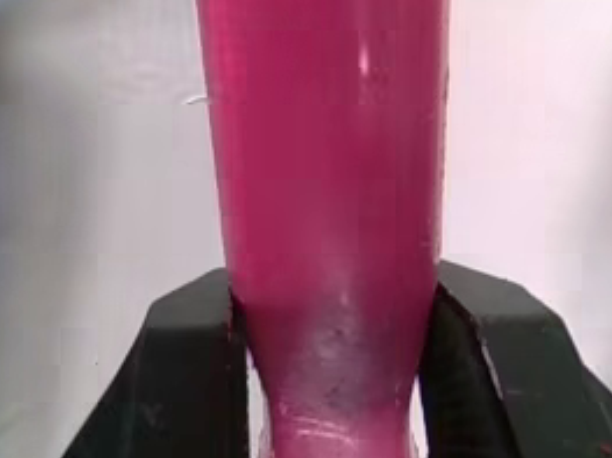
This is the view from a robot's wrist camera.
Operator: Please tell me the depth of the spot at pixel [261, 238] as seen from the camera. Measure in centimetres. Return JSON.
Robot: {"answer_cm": 8.3}
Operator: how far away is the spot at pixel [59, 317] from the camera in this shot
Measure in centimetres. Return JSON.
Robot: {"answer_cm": 16.8}
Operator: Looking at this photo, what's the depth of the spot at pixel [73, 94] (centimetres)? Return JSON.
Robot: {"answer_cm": 15.3}
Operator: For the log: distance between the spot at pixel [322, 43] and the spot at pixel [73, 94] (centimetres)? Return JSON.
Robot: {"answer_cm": 9.0}
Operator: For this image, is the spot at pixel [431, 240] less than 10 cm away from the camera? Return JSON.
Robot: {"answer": true}
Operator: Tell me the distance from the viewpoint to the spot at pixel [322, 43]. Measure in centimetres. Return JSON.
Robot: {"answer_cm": 7.3}
